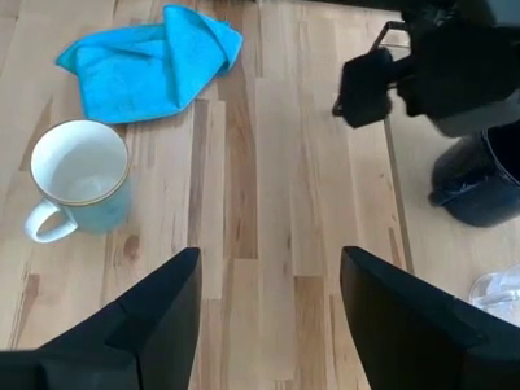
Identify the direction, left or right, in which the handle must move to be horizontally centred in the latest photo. Right
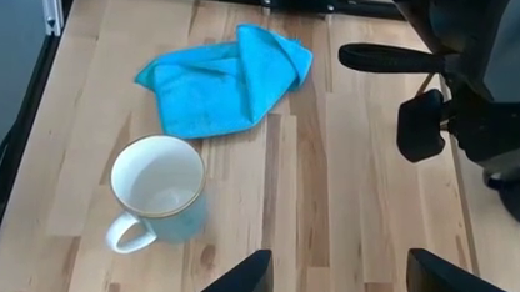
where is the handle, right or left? Left
